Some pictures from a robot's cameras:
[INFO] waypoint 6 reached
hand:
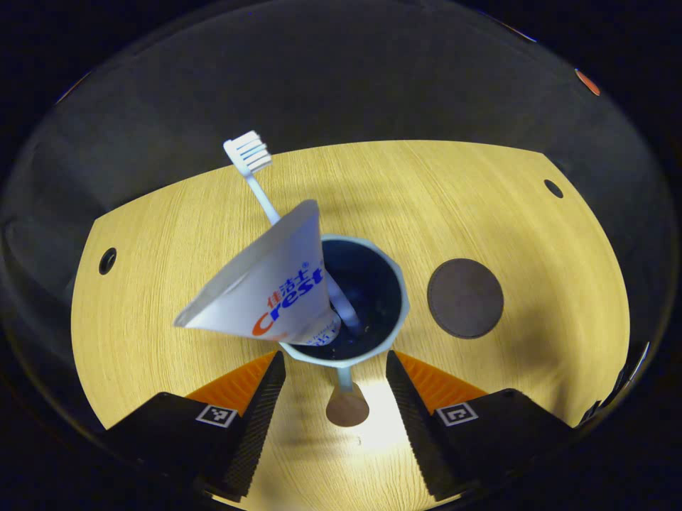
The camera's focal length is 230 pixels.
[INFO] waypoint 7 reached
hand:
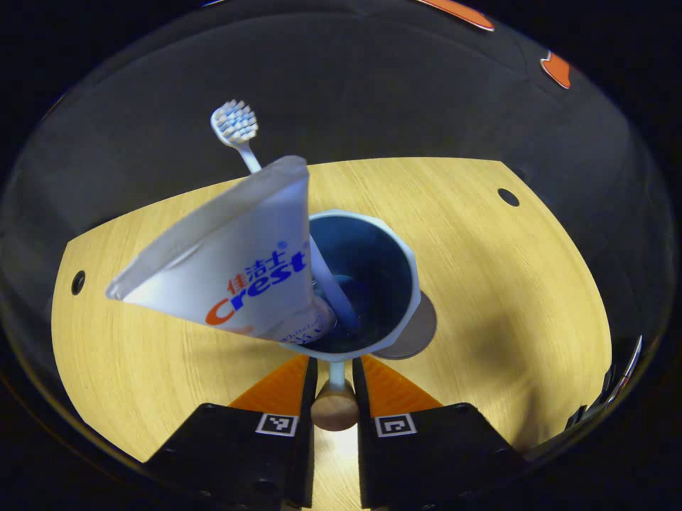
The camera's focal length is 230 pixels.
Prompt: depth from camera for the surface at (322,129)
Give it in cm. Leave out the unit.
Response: 29.5

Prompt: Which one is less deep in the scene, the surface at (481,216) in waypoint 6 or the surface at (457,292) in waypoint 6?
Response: surface at (457,292) in waypoint 6

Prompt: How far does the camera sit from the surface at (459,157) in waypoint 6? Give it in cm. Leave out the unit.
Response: 41.1

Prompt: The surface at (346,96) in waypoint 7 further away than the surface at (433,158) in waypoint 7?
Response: no

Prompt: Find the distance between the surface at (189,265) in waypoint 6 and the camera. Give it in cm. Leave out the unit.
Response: 30.6

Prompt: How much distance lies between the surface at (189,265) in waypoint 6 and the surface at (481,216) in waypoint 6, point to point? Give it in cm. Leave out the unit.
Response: 52.8

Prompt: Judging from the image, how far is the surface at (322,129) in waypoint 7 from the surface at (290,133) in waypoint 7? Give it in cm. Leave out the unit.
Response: 5.1

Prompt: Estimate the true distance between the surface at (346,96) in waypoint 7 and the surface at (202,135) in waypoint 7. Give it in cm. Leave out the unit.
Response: 21.7

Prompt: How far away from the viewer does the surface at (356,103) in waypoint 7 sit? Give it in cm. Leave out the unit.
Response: 25.4

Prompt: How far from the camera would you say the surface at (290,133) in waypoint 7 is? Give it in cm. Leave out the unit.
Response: 29.0

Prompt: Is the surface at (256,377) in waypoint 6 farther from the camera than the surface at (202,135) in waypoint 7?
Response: no

